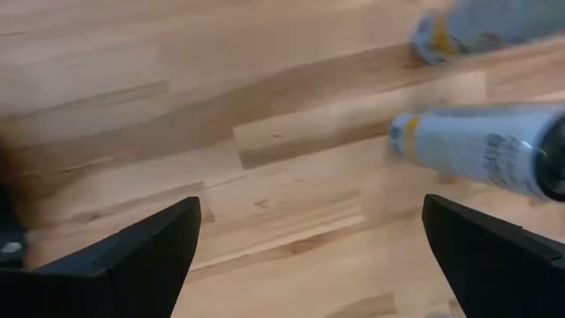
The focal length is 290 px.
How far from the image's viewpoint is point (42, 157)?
25.5 centimetres

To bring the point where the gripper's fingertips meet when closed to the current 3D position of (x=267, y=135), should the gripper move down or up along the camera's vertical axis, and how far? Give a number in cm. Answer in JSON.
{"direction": "up", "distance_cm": 4.4}

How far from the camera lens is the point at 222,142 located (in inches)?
10.95

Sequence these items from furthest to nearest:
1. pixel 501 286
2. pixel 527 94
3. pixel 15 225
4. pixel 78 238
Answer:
pixel 527 94
pixel 78 238
pixel 15 225
pixel 501 286

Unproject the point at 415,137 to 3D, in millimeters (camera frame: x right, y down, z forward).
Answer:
(118, -22, 256)

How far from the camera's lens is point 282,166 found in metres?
0.291

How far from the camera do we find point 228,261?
0.298 m

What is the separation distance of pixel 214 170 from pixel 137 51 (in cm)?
12.6

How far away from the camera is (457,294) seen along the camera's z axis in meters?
0.088

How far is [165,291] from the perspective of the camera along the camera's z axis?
82 mm

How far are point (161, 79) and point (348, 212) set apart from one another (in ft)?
0.754

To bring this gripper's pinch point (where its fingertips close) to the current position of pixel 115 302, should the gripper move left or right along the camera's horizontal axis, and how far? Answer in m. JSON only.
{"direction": "left", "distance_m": 0.047}

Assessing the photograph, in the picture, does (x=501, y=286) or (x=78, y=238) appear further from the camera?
(x=78, y=238)

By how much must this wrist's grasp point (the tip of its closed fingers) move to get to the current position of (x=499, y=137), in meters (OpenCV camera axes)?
(0.122, -0.034, 0.065)

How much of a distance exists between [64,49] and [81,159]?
0.096 meters

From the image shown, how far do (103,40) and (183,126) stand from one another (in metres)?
0.099

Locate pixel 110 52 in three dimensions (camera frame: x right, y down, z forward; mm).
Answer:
(-153, -96, 250)

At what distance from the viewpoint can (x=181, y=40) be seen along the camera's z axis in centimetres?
25.8

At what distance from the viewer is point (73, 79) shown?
0.249 metres

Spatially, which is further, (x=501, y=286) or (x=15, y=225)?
(x=15, y=225)

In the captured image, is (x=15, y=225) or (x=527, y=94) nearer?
(x=15, y=225)

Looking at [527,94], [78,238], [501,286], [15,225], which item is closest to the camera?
[501,286]

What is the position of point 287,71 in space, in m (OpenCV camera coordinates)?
(0.003, -0.086, 0.277)

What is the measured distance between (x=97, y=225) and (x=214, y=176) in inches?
4.75

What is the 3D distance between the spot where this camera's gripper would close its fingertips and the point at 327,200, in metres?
0.200

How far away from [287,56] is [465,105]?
7.66 inches

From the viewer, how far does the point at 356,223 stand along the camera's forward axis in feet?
1.033
